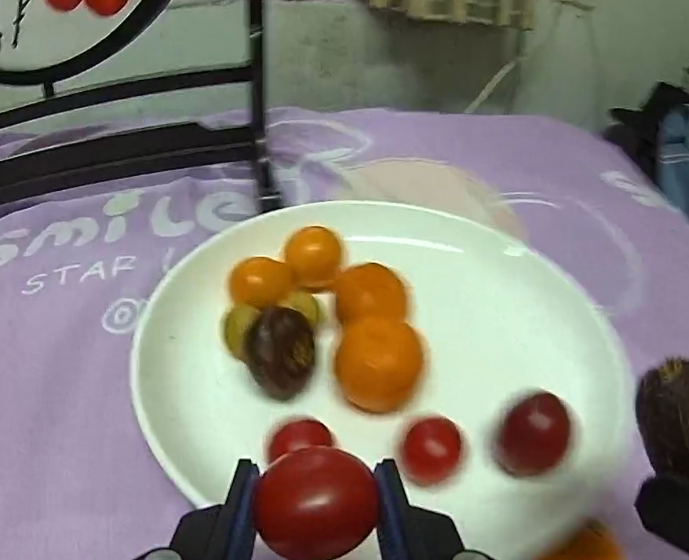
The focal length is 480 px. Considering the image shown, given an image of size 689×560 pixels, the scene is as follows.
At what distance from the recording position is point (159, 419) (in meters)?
0.192

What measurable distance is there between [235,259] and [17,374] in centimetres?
15.1

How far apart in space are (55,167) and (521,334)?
386 mm

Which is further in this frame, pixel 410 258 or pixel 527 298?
pixel 410 258

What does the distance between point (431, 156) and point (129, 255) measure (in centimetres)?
28.3

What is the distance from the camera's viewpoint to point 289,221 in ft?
1.057

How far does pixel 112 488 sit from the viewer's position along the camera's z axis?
185 mm

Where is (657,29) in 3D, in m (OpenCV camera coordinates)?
(0.880, -0.742, 1.018)

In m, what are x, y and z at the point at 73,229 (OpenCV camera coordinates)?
(-0.215, -0.047, 0.343)

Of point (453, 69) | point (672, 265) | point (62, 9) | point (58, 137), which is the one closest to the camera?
point (62, 9)

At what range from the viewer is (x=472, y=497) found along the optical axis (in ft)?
0.640

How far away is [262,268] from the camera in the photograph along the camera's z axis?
265 mm

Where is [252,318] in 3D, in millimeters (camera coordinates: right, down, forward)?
(-43, 18, 224)

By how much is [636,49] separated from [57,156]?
1.380m

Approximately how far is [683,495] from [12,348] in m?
0.325

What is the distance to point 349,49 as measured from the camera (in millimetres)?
965

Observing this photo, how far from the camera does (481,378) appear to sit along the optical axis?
0.252 meters

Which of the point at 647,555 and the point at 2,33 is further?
the point at 2,33

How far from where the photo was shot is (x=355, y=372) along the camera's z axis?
0.701ft

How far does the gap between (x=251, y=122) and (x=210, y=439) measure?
260 mm

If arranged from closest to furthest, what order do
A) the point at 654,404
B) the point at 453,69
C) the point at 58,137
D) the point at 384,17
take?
the point at 654,404
the point at 58,137
the point at 384,17
the point at 453,69

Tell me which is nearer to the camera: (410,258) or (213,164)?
(410,258)

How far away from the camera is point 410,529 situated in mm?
86
